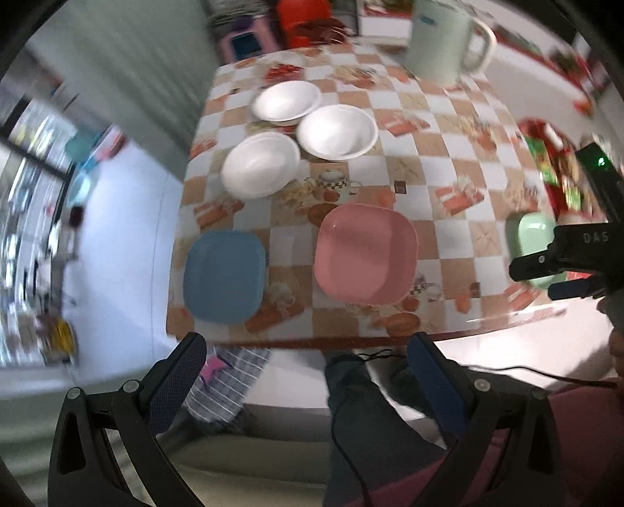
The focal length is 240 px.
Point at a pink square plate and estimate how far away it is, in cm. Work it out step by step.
Position in the image: (364, 254)
Edge pixels: (315, 249), (417, 260)
Size in pixels = sqrt((417 - 315)^2 + (260 - 249)^2) = 103 px
Actual size ≈ 15.4 cm
Depth = focal length * actual size / size in pixels = 240 * 15.4 / 103 = 35.9 cm
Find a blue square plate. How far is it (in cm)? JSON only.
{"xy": [224, 276], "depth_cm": 36.7}
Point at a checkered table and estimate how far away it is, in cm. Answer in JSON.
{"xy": [410, 129], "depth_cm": 38.5}
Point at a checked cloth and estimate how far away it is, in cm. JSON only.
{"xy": [230, 378], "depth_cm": 83.2}
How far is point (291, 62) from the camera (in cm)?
47.6
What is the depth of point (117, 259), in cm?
118.0
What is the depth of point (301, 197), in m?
0.390
